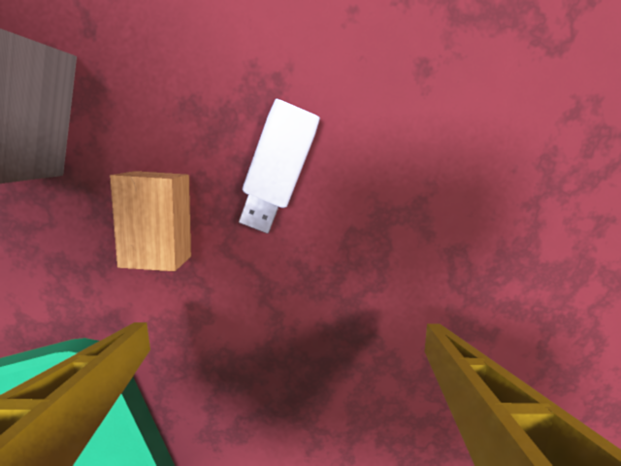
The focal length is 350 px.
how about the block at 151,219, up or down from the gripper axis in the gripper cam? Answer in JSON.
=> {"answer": "up"}
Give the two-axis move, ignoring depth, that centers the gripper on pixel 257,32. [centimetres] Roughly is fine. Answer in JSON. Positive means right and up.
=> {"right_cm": -1, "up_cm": 10}
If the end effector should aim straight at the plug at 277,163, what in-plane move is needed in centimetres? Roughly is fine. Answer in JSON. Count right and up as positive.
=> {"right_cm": 0, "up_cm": 6}
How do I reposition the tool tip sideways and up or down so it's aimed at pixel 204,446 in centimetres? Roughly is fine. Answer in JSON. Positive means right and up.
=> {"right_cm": -4, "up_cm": -8}
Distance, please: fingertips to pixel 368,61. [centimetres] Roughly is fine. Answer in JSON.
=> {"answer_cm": 10}
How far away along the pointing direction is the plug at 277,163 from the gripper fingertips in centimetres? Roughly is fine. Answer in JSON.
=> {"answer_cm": 2}
